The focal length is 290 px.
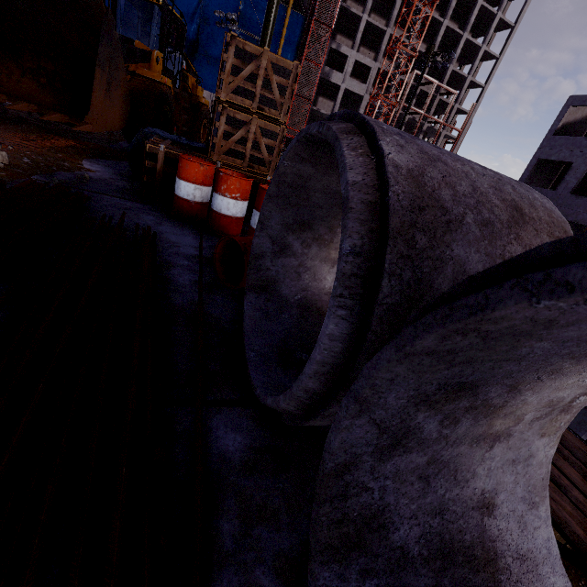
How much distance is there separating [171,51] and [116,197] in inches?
295

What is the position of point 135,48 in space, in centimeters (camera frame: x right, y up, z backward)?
(-438, 679, -812)

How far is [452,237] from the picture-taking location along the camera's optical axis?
1.09m

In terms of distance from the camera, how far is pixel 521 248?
125cm

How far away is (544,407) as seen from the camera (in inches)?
47.4

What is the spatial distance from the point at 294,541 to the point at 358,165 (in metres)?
1.59

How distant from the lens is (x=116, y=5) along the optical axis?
901cm

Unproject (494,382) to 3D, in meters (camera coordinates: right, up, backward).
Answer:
(0.66, -0.29, -0.96)

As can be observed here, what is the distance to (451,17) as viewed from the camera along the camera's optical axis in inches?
1795

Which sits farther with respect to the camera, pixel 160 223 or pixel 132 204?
pixel 132 204

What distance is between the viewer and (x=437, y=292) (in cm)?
106

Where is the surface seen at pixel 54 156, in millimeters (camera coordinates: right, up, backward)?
(-4363, 2504, -5359)

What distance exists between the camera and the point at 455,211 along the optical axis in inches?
44.1

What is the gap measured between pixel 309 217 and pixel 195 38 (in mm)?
45373

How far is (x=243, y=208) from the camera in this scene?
453cm

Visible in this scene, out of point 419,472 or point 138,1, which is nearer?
point 419,472

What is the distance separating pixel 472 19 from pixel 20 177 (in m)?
62.1

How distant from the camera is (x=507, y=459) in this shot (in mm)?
1265

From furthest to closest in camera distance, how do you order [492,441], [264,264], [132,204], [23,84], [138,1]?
1. [138,1]
2. [23,84]
3. [132,204]
4. [264,264]
5. [492,441]

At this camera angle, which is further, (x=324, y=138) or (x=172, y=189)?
(x=172, y=189)

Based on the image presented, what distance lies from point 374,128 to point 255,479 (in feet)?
5.52

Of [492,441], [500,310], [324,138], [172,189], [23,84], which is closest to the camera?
[500,310]

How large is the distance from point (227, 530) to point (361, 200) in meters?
1.45
